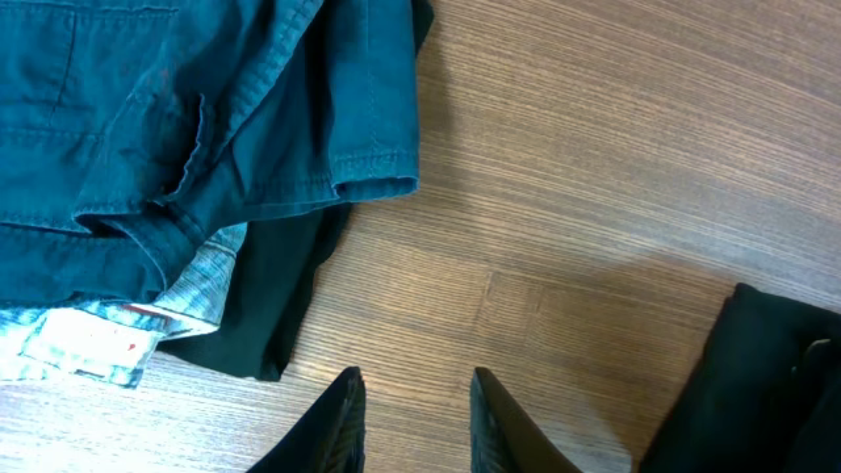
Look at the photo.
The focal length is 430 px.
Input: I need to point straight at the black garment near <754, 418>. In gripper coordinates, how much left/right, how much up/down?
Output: 9.4 in to the right and 7.0 in down.
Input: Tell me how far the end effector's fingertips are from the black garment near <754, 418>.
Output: 13.0 in.
